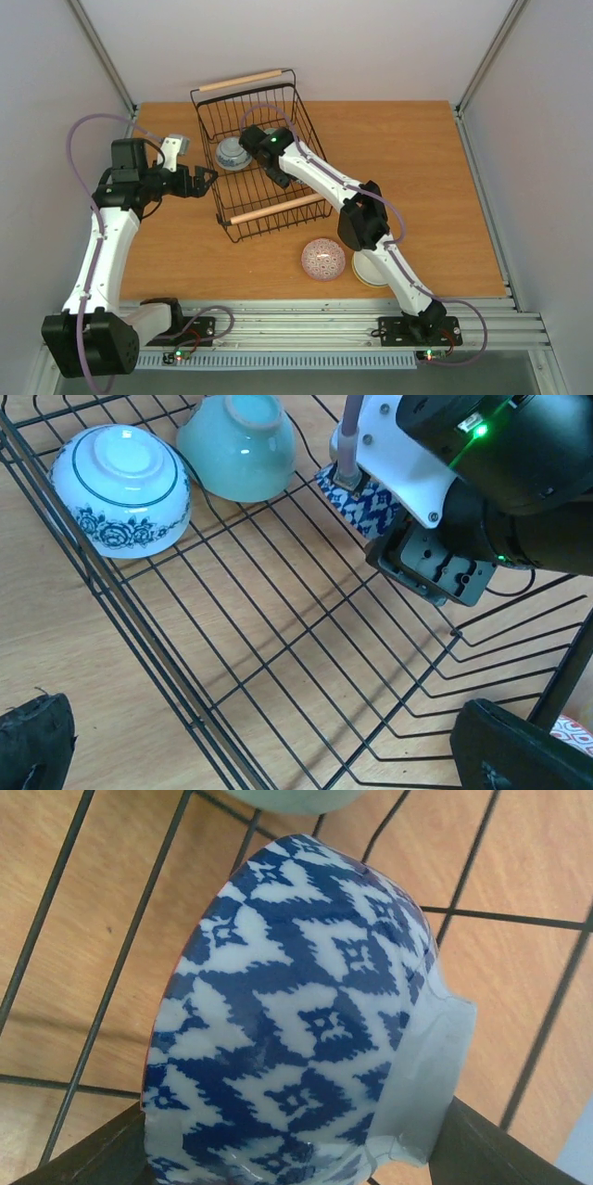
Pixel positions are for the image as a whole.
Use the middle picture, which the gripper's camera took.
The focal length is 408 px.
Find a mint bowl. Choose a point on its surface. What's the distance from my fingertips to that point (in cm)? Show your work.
Where the fingertips would meet: at (262, 720), depth ≈ 9.5 cm
Mint bowl: at (238, 444), depth ≈ 34.9 cm
Ahead = object depth - fingertip depth = 34.9 - 9.5 = 25.4 cm
Right of the fingertips ≈ -1.9 cm
Down from the fingertips ≈ -14.7 cm
Distance = √(ahead² + right² + down²) = √(25.4² + (-1.9)² + (-14.7)²) = 29.4 cm
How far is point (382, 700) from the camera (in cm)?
36.5
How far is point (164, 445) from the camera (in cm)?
33.5
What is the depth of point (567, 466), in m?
0.135
